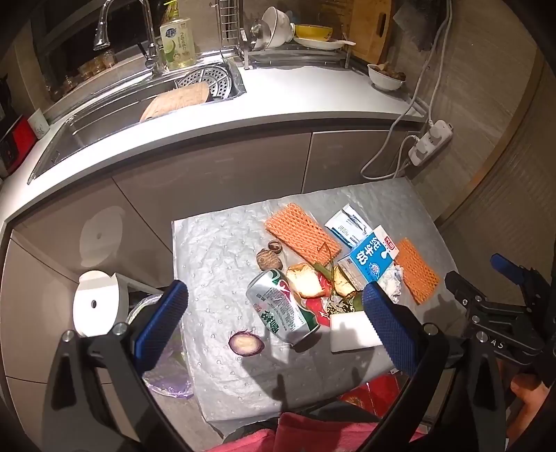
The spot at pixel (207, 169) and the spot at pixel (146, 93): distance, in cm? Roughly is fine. 53
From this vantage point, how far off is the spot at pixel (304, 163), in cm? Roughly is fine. 50
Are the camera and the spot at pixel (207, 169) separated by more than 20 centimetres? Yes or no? yes
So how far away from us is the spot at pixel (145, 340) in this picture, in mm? 63
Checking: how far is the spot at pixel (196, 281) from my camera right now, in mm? 351
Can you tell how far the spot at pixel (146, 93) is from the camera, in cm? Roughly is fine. 59
